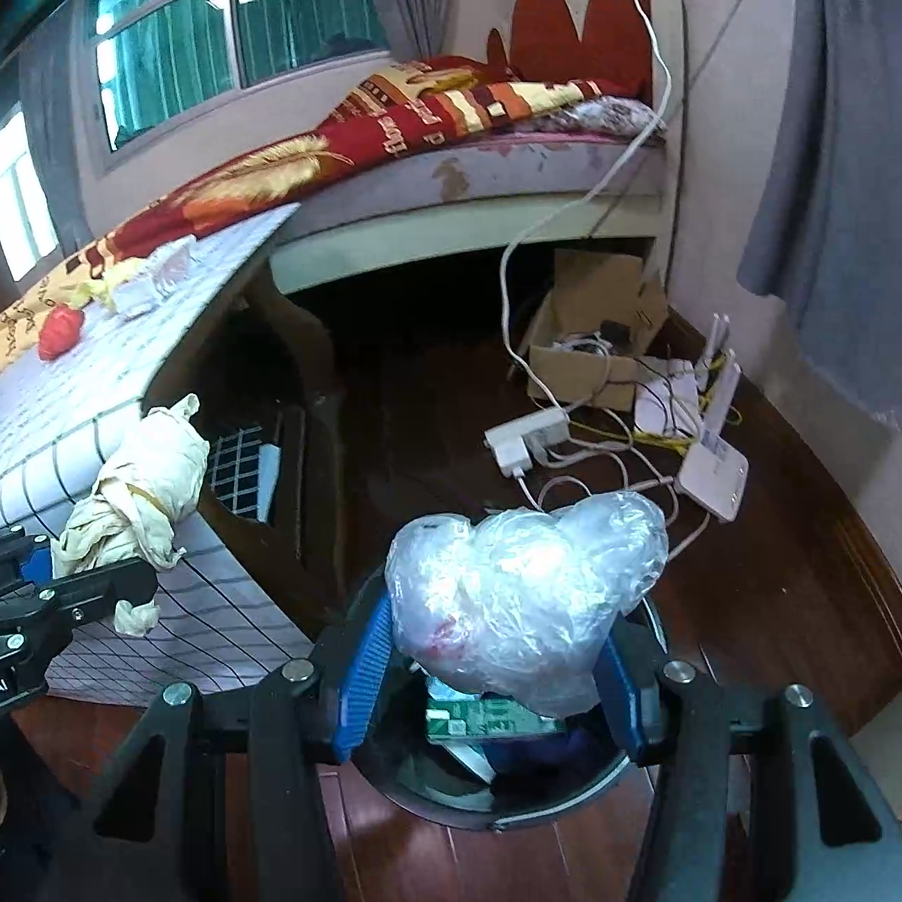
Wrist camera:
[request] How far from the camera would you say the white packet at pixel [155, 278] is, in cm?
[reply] 25.6 centimeters, roughly.
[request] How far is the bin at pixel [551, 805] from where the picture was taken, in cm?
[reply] Around 19.6 centimeters.
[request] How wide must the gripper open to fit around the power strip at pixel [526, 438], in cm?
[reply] It's about 8.2 centimeters across.
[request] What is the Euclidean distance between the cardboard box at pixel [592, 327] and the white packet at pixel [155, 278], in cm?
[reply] It comes to 85.0 centimeters.
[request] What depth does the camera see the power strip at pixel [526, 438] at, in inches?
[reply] Close to 26.4 inches.
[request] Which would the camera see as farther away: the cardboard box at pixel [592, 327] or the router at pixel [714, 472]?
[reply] I think the cardboard box.
